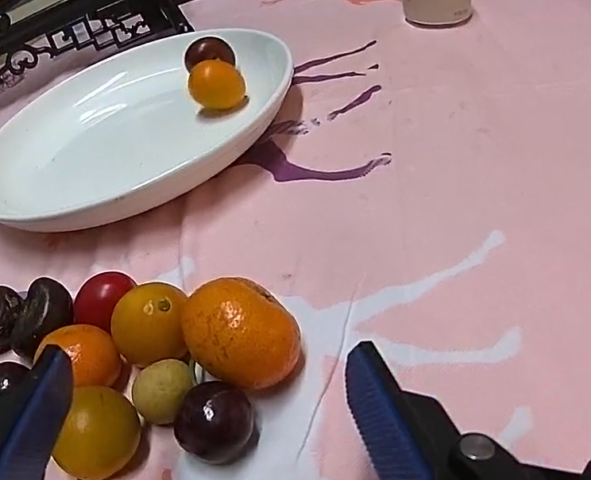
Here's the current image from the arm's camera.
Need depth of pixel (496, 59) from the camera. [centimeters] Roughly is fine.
32 centimeters.
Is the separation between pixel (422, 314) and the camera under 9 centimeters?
No.
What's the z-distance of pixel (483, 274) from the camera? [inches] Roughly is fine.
Approximately 8 inches.
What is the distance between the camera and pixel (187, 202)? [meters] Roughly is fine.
Estimated at 0.28 meters.
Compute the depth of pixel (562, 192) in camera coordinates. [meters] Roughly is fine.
0.22 meters from the camera.
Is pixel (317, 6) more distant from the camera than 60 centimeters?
No.
